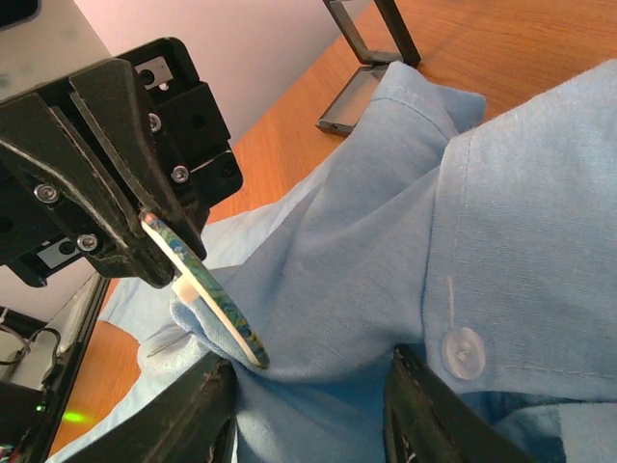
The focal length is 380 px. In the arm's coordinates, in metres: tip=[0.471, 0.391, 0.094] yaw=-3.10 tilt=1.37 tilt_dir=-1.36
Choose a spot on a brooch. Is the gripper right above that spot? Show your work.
Brooch: pixel (207, 294)
Where the gripper would land: (313, 358)
Error right in the picture ≈ 0.005 m (measured parallel to the ground, though from here the point appears left of the landing spot)
Error up in the picture ≈ -0.004 m
Picture right, in the arm's axes = (cos(yaw), sin(yaw)) = (cos(-3.10), sin(-3.10)) = (-0.999, -0.042)
Picture up, in the arm's axes = (-sin(yaw), cos(yaw)) = (0.042, -0.999)
Move = error right * picture right + error up * picture up = 0.005 * (-0.999, -0.042) + (-0.004) * (0.042, -0.999) = (-0.005, 0.004) m
Target = tip + move = (0.471, 0.391) + (-0.005, 0.004) = (0.466, 0.395) m
Length of the move = sqrt((-0.005)^2 + 0.004^2) = 0.006 m
Lined up (within 0.02 m)? 0.006 < 0.02, so yes
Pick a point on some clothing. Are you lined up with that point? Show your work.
Clothing: pixel (366, 260)
Where the gripper would land: (313, 358)
Error right in the picture ≈ 0.022 m
Error up in the picture ≈ 0.017 m
Picture right, in the arm's axes = (cos(yaw), sin(yaw)) = (cos(-3.10), sin(-3.10)) = (-0.999, -0.042)
Picture up, in the arm's axes = (-sin(yaw), cos(yaw)) = (0.042, -0.999)
Move = error right * picture right + error up * picture up = 0.022 * (-0.999, -0.042) + 0.017 * (0.042, -0.999) = (-0.021, -0.018) m
Target = tip + move = (0.471, 0.391) + (-0.021, -0.018) = (0.450, 0.373) m
Length of the move = sqrt((-0.021)^2 + (-0.018)^2) = 0.028 m
Lined up (within 0.02 m)? 0.028 >= 0.02, so no
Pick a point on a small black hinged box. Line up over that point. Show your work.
Small black hinged box: pixel (371, 72)
Where the gripper would land: (313, 358)
Error right in the picture ≈ 0.018 m
Error up in the picture ≈ 0.282 m
Picture right, in the arm's axes = (cos(yaw), sin(yaw)) = (cos(-3.10), sin(-3.10)) = (-0.999, -0.042)
Picture up, in the arm's axes = (-sin(yaw), cos(yaw)) = (0.042, -0.999)
Move = error right * picture right + error up * picture up = 0.018 * (-0.999, -0.042) + 0.282 * (0.042, -0.999) = (-0.006, -0.282) m
Target = tip + move = (0.471, 0.391) + (-0.006, -0.282) = (0.465, 0.109) m
Length of the move = sqrt((-0.006)^2 + (-0.282)^2) = 0.282 m
Lined up before moving (within 0.02 m)? 0.282 >= 0.02, so no
